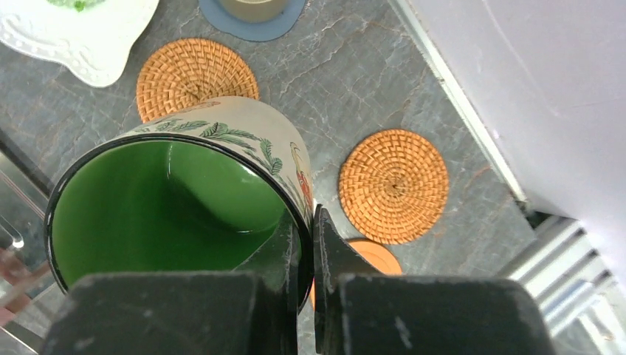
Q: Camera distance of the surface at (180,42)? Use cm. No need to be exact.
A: 26 cm
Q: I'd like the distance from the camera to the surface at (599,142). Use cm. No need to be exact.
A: 26 cm
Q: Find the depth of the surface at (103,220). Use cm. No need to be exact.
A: 14 cm
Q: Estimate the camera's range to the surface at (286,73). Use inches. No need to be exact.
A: 11 in
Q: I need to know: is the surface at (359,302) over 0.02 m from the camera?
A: Yes
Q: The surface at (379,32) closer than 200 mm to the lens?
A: No
